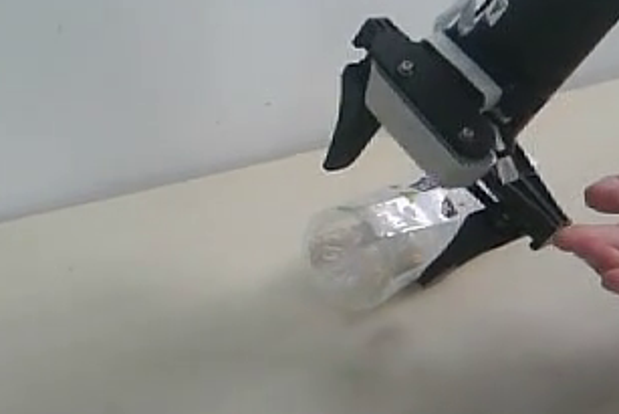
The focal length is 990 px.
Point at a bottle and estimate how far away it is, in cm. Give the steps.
Location: (372, 243)
Opposite edges: (309, 273), (467, 217)
Size in the image = sqrt((467 - 309)^2 + (273 - 217)^2) = 168 px
Real size ≈ 10.5 cm
Distance = focal length * real size / size in the image = 990 * 10.5 / 168 = 61.9 cm
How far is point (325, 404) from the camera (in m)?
0.531
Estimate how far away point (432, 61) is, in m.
0.476
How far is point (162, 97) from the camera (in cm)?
72.6
